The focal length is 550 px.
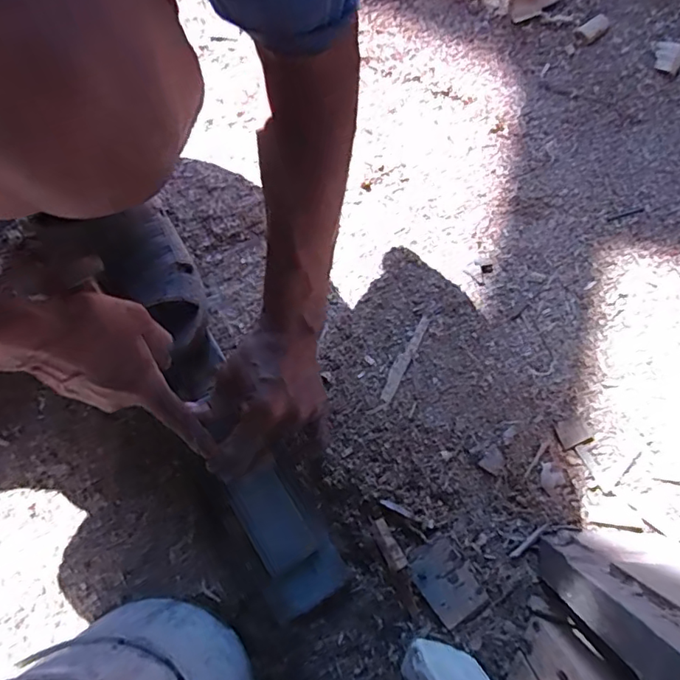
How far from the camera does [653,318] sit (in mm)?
586

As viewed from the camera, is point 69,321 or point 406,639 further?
point 406,639

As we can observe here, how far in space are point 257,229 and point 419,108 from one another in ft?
0.795

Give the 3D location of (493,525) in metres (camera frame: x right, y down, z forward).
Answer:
(0.154, 0.186, 0.535)

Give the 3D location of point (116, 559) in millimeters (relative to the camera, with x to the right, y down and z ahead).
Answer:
(-213, 212, 540)

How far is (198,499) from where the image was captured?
54.9 centimetres

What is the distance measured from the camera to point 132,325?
1.442 ft

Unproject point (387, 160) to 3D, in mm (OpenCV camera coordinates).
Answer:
(57, -209, 651)

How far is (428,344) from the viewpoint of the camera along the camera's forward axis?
0.588 meters

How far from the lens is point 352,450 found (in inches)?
21.96

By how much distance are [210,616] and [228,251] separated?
0.374m

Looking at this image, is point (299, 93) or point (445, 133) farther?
point (445, 133)

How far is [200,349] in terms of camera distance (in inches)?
22.42

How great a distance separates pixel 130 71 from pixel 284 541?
0.402 metres

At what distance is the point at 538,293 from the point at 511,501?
23.0cm

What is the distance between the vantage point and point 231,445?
480 millimetres

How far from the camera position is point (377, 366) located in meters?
0.585

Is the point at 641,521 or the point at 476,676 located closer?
the point at 476,676

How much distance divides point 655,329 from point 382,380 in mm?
306

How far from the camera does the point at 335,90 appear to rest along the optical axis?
416 millimetres

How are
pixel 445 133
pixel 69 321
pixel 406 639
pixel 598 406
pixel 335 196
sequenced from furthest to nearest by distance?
pixel 445 133
pixel 598 406
pixel 406 639
pixel 335 196
pixel 69 321

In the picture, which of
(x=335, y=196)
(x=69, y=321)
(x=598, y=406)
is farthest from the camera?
(x=598, y=406)

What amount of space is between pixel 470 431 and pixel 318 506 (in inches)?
6.73
